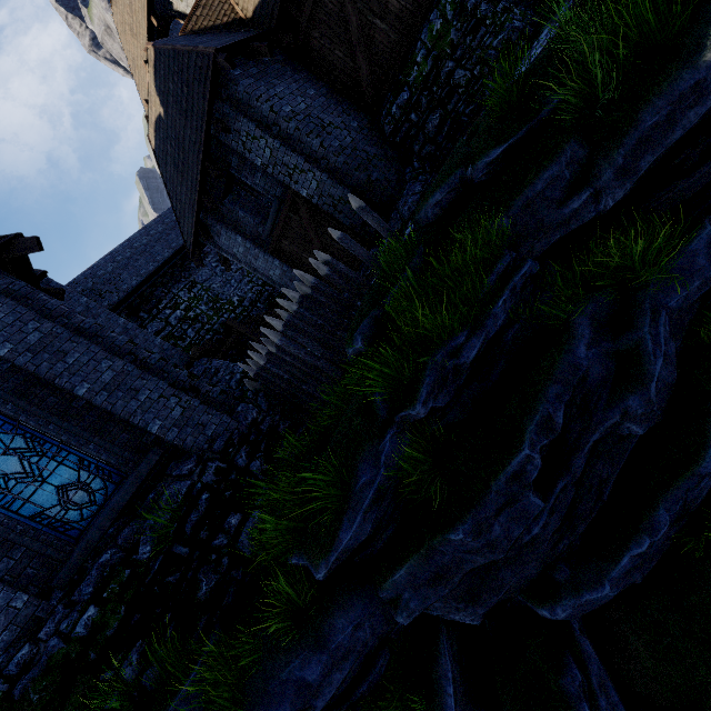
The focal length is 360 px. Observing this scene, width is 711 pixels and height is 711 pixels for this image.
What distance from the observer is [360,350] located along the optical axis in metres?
6.27

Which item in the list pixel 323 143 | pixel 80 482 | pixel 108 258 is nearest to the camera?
pixel 80 482

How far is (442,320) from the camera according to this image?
5.07m

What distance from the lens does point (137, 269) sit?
21.5 metres

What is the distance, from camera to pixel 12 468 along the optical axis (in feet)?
20.7

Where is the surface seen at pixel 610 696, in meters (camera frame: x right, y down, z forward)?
(3.23, 4.32, 4.51)

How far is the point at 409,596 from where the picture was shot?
443cm

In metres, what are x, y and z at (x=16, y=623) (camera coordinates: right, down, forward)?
(-4.90, 3.87, 5.13)

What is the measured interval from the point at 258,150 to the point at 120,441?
8.15 m

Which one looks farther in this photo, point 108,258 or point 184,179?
point 108,258

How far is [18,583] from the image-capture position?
546cm

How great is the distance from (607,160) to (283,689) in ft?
26.3

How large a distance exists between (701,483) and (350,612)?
4.93 meters

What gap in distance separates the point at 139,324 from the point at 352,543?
20.6 m

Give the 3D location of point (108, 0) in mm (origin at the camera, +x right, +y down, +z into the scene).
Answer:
(-50671, -72761, 72875)

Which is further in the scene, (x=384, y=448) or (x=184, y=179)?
(x=184, y=179)

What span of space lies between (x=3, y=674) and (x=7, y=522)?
2.04 metres

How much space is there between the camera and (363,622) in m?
4.83

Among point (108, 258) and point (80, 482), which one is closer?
point (80, 482)

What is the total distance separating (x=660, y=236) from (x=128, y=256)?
2517 cm

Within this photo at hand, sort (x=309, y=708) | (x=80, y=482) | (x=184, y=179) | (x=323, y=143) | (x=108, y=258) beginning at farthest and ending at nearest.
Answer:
(x=108, y=258) → (x=184, y=179) → (x=323, y=143) → (x=80, y=482) → (x=309, y=708)

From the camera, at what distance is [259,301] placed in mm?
24969

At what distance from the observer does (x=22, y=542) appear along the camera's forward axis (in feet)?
18.4
